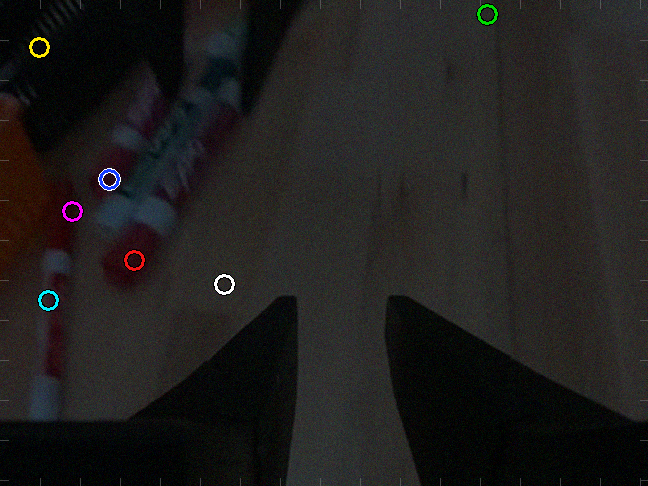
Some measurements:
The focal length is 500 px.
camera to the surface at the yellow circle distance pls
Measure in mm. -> That's 239 mm.
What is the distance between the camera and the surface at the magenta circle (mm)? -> It's roughly 245 mm from the lens.
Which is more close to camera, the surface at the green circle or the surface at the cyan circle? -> The surface at the cyan circle is closer.
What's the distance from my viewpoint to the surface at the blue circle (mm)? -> I'd say 235 mm.
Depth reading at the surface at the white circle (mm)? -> The depth is 209 mm.
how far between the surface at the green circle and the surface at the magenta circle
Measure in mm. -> Straight line: 250 mm.
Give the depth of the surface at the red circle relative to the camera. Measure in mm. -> 207 mm, roughly.
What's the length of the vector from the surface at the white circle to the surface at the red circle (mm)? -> Looks like 39 mm.
